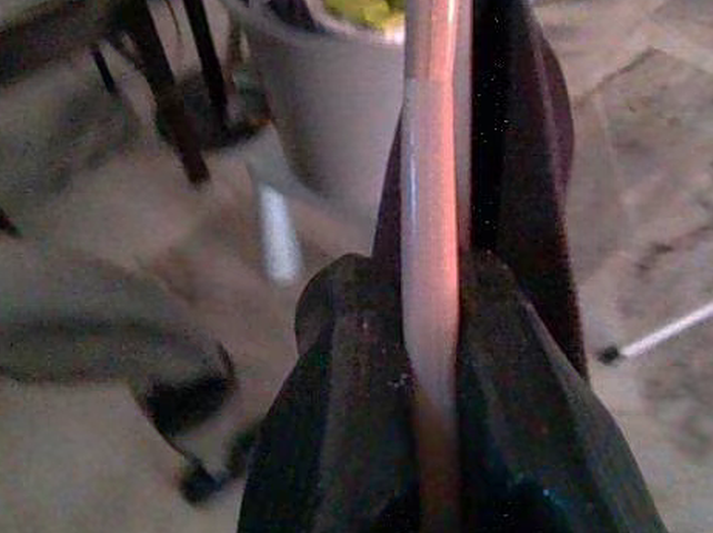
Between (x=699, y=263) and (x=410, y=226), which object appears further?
(x=699, y=263)

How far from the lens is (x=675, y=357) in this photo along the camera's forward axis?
3.209ft

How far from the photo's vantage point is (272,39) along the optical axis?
57.7 centimetres

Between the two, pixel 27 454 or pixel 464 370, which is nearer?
pixel 464 370

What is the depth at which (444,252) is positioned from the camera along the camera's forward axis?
74 mm

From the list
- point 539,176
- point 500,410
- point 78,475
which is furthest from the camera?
point 78,475

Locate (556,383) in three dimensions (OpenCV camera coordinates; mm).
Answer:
(21, 12, 65)

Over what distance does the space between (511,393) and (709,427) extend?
1.016 metres

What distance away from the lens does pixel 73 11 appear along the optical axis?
2.842 feet

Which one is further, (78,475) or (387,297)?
(78,475)

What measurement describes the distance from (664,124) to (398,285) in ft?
4.480

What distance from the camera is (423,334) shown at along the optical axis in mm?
71

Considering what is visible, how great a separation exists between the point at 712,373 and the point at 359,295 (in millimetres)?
1052

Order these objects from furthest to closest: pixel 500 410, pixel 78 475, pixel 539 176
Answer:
pixel 78 475 > pixel 539 176 > pixel 500 410

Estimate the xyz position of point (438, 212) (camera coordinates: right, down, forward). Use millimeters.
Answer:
(10, -7, 75)

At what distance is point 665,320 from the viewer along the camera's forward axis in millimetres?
1014

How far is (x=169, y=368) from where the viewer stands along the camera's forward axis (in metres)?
0.573

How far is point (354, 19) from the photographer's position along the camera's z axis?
56.4 cm

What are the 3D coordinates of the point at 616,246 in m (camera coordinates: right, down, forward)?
(0.460, -0.036, 1.100)

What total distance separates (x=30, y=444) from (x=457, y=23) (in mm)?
1064

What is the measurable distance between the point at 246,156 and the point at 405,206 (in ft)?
2.890

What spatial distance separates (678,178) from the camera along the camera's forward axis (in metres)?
1.178

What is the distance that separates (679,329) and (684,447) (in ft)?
0.555
